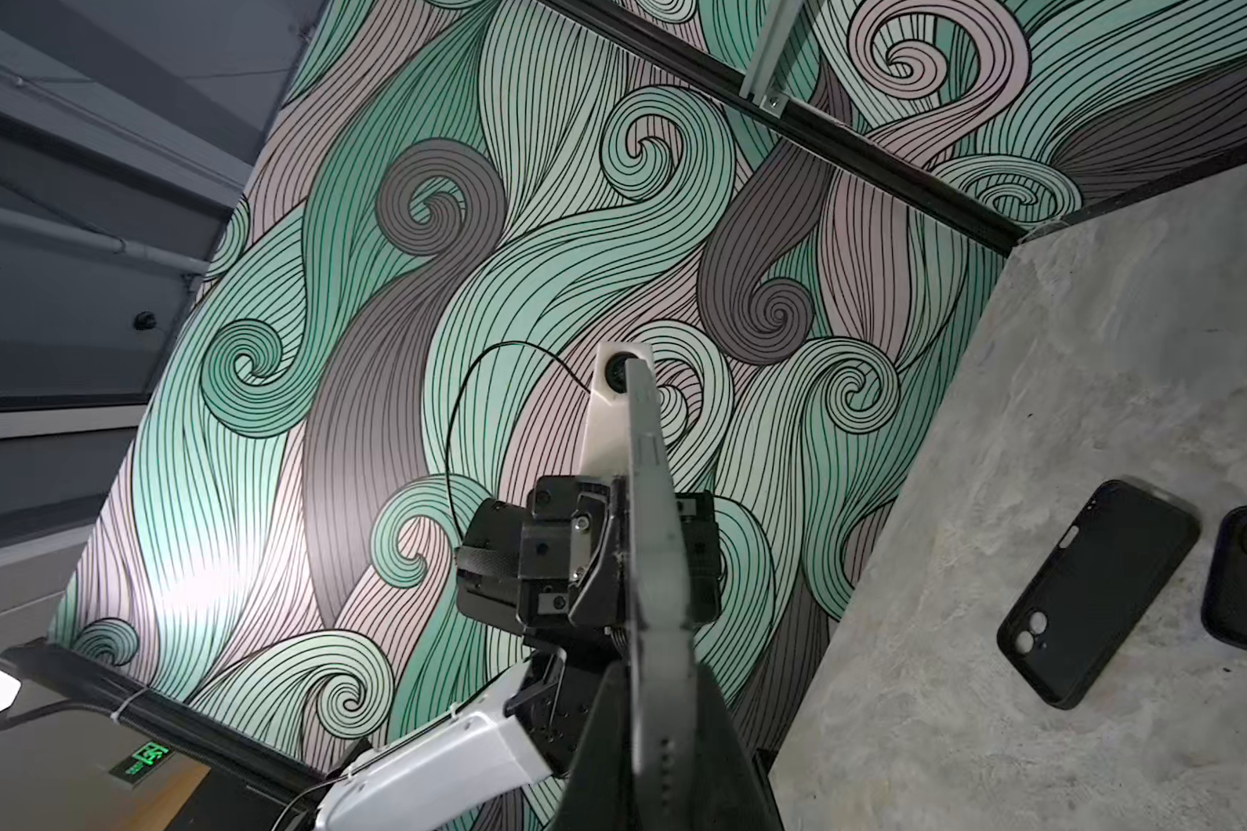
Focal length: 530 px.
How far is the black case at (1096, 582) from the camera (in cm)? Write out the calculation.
Actual size ~ 15.4 cm
Endpoints: (1026, 680), (1159, 497)
Apparent size = sqrt((1159 - 1026)**2 + (680 - 497)**2) = 226 px
Distance = focal length * actual size / apparent size = 530 * 15.4 / 226 = 36.1 cm
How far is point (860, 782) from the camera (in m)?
0.518
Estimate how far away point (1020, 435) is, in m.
0.519
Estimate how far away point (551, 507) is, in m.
0.272
